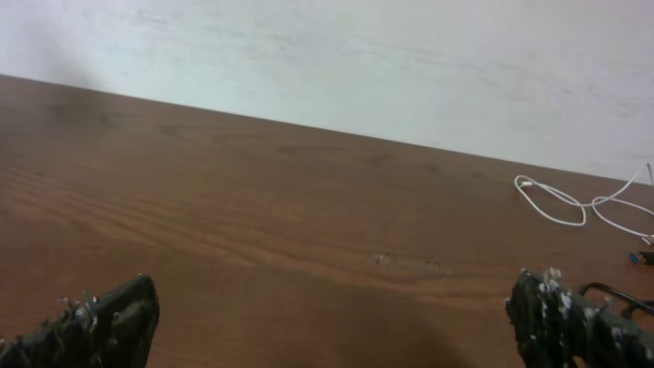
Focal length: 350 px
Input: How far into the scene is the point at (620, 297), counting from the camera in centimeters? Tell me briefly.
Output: About 34.7 centimeters from the camera.
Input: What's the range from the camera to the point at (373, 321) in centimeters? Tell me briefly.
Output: 29.2 centimeters, roughly.
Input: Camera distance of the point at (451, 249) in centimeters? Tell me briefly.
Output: Roughly 38.2 centimeters.
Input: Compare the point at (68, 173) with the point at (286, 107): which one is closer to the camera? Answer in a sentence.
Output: The point at (68, 173) sits closer.
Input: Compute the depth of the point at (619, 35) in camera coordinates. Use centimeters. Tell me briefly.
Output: 48.3 centimeters.
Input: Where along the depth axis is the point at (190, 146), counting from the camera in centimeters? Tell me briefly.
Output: Close to 51.4 centimeters.
